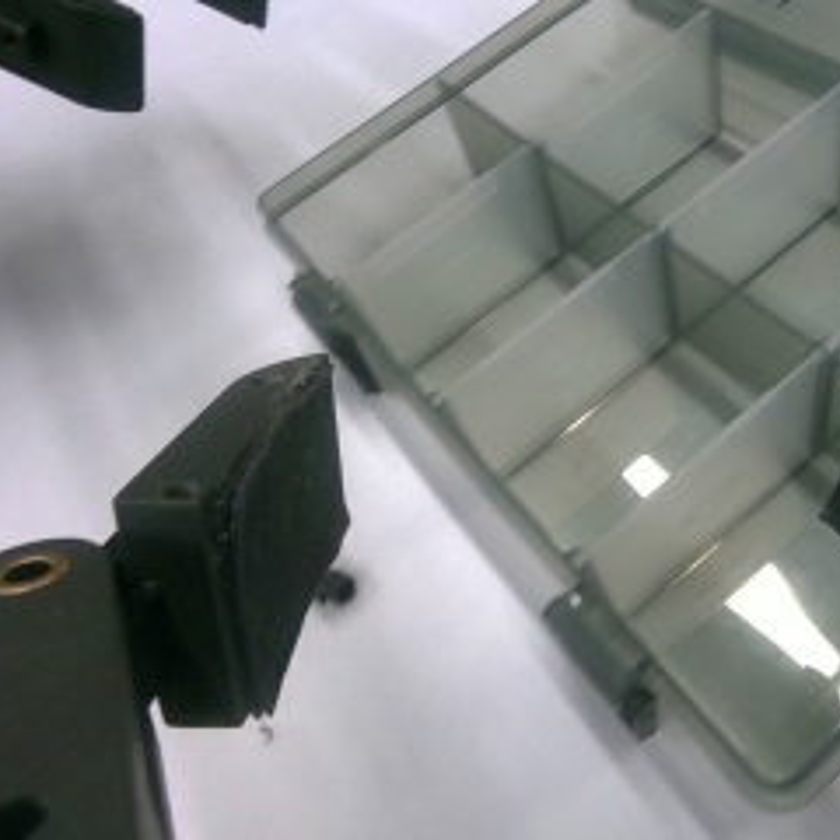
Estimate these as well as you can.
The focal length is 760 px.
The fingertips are 70 mm off the table.
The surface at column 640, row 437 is 0 mm above the table.
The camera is 168 mm above the table.
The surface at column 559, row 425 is 0 mm above the table.
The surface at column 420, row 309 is 18 mm above the table.
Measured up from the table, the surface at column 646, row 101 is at 29 mm.
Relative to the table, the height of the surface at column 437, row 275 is 25 mm.
